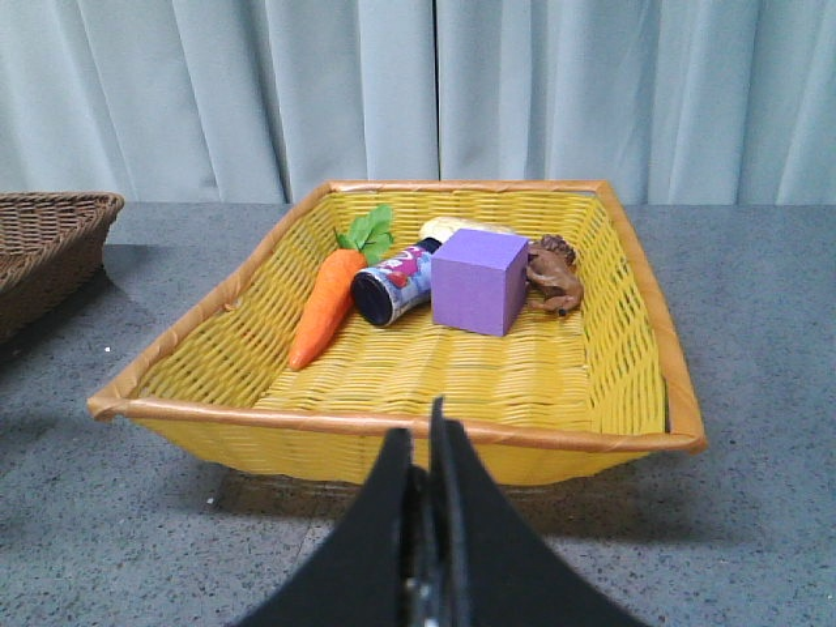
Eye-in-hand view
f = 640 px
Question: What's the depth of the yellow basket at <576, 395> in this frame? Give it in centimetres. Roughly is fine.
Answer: 42 cm

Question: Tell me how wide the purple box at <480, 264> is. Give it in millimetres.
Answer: 76 mm

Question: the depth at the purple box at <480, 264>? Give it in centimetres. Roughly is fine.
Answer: 47 cm

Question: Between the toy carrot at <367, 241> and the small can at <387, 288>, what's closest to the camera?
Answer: the small can

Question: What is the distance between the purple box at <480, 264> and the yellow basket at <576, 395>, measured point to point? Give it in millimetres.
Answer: 116 mm

